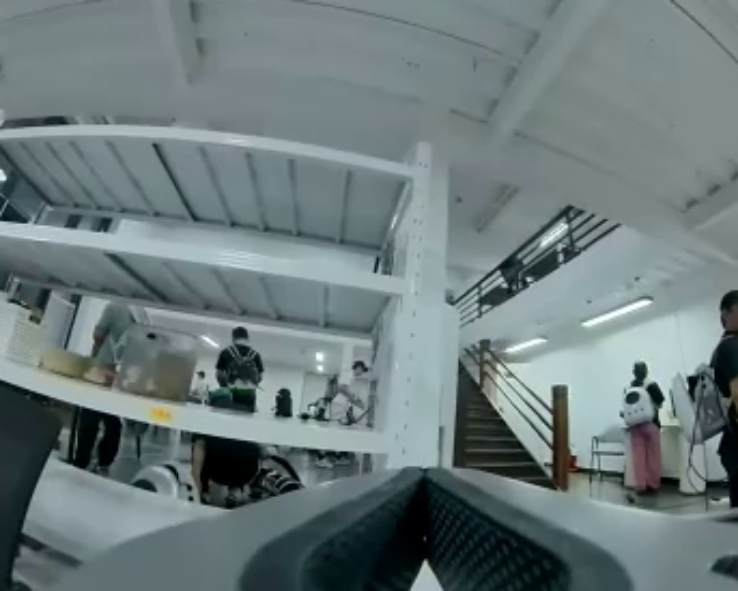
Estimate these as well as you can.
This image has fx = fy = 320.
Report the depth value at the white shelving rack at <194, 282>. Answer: Approx. 1.08 meters
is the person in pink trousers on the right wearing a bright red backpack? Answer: no, the backpack is white
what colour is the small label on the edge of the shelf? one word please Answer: yellow
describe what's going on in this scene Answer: it's a big indoor workspace with white walls and ceiling, and a metal shelving unit holding a clear bin and a few other items. several people are standing around in the background, some wearing backpacks. a staircase leads up to a railed upper level, and a dark textured gripper shows at the bottom.
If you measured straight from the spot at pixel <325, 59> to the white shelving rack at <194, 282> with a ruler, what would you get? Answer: Approx. 1.44 meters
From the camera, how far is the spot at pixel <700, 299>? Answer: Approx. 2.53 meters
